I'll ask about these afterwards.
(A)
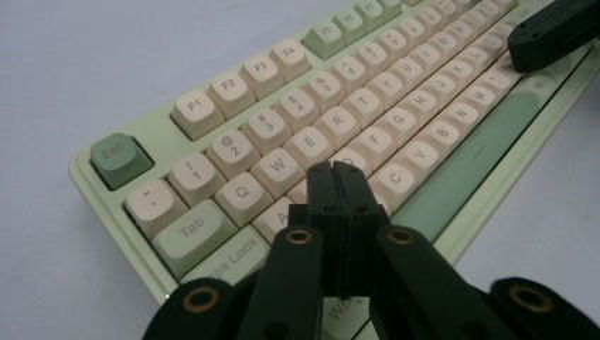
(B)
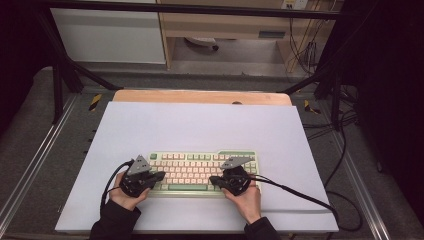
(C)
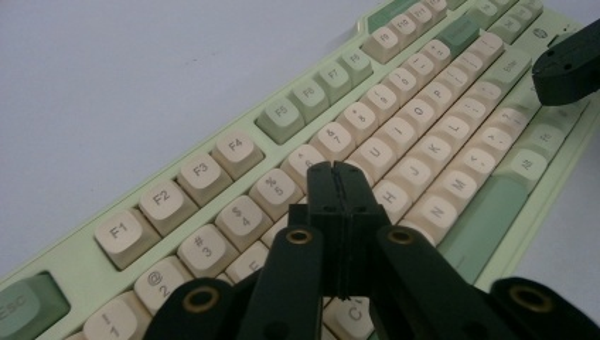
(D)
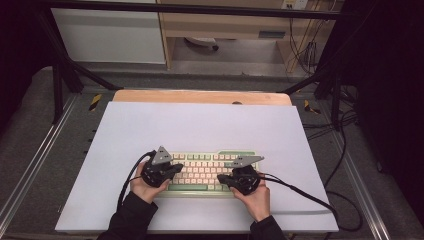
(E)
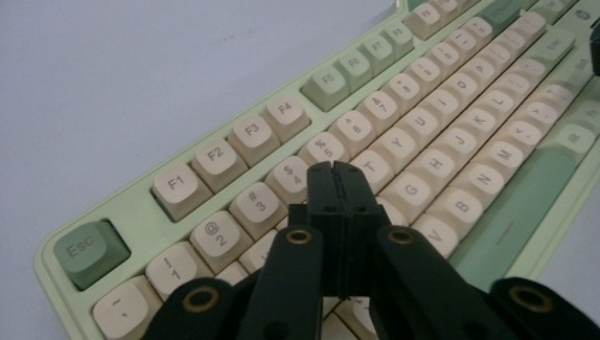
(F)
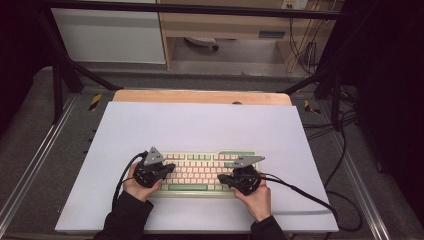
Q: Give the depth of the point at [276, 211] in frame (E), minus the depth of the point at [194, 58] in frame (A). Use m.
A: -0.089 meters
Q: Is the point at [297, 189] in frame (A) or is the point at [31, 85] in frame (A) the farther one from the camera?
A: the point at [31, 85] in frame (A)
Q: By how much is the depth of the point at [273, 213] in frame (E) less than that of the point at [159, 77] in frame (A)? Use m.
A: 0.080 meters
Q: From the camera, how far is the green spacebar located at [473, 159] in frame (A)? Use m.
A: around 0.141 meters
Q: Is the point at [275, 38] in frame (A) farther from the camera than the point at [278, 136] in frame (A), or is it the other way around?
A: the point at [275, 38] in frame (A)
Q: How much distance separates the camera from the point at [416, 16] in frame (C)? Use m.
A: around 0.196 meters
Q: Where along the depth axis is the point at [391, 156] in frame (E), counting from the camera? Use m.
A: around 0.138 meters
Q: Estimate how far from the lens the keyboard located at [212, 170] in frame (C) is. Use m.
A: around 0.132 meters
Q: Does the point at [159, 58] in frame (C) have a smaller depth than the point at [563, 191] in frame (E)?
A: nope
